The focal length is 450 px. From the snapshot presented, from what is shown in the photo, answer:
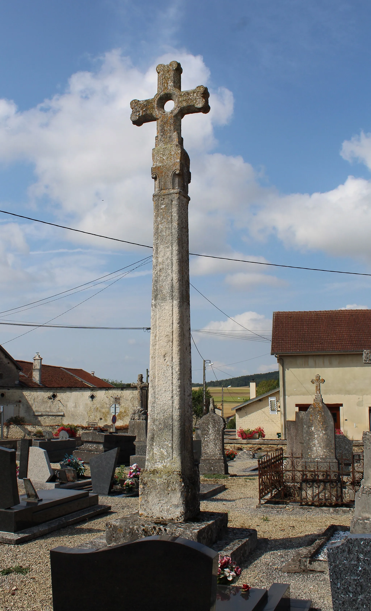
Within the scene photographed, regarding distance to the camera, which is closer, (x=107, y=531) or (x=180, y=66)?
(x=107, y=531)

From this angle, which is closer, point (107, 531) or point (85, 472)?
point (107, 531)

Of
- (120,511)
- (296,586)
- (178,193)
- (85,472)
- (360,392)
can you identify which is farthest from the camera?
(360,392)

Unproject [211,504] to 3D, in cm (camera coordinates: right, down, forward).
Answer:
(49, 369, 830)

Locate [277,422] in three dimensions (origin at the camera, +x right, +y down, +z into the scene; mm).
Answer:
(5992, 7588, 29047)

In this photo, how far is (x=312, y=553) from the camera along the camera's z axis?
15.6ft

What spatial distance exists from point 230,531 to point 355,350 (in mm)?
17818

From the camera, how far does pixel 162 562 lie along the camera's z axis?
2330mm

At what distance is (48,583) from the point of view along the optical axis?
4.31 metres

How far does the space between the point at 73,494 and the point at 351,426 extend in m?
16.5

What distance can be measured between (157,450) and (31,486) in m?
3.09

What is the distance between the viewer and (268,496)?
920 cm

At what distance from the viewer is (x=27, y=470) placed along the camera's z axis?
32.0 feet

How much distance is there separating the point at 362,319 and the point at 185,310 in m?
21.2

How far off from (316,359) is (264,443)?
550 cm

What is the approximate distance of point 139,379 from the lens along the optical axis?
1742 cm

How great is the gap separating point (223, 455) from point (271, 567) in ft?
25.6

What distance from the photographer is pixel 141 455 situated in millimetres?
11758

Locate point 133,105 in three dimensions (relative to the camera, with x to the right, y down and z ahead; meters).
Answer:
(-0.64, -2.45, 5.49)

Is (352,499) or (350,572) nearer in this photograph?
(350,572)

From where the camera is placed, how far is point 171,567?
232 centimetres

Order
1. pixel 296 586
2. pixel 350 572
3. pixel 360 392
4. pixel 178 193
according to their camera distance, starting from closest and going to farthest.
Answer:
pixel 350 572, pixel 296 586, pixel 178 193, pixel 360 392

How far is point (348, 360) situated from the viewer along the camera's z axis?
70.2 feet
